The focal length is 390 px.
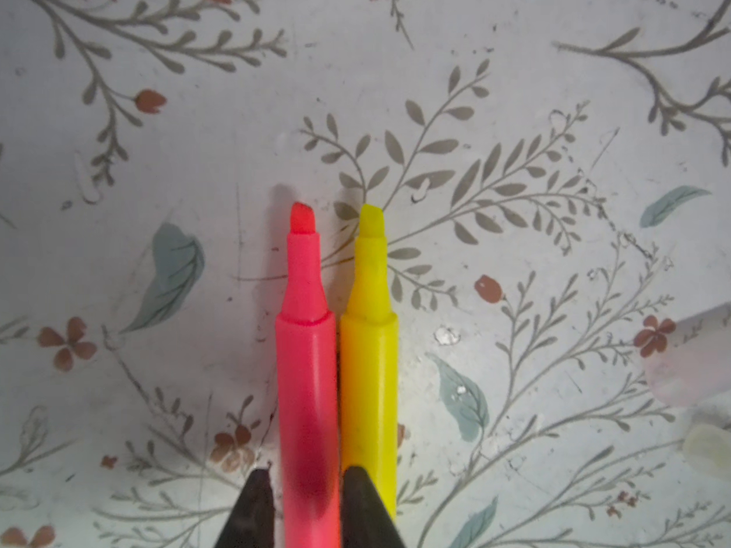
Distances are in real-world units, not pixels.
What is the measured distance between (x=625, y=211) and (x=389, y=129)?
7.7 centimetres

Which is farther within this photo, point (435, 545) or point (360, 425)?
point (435, 545)

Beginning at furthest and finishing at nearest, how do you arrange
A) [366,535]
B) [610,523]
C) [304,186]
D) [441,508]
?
[610,523] → [441,508] → [304,186] → [366,535]

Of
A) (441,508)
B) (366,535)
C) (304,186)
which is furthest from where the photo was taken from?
(441,508)

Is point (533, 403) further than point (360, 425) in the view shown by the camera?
Yes

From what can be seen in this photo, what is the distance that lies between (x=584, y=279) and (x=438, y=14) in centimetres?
8.3

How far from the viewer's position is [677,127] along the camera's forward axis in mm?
127

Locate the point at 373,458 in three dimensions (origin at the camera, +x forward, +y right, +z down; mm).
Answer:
(105, 1, 46)

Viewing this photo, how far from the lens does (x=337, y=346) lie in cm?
10.5

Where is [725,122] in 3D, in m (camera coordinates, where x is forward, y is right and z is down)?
(0.131, 0.105, -0.042)

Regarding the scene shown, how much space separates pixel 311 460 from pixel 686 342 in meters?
0.128

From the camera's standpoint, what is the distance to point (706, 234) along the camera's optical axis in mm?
138

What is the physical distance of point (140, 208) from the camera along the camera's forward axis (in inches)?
3.39

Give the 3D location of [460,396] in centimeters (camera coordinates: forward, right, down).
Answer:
(12.4, 2.7, 3.4)

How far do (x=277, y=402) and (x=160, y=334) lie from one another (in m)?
0.036

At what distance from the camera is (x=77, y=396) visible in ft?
0.295

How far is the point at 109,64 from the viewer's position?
0.258 ft

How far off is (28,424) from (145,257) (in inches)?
1.95

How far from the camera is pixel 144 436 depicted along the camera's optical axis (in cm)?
9.7

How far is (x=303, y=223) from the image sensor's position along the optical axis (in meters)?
0.093

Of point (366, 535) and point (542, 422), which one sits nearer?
point (366, 535)

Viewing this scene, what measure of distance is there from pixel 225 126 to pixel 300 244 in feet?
0.104

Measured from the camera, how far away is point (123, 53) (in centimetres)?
7.9
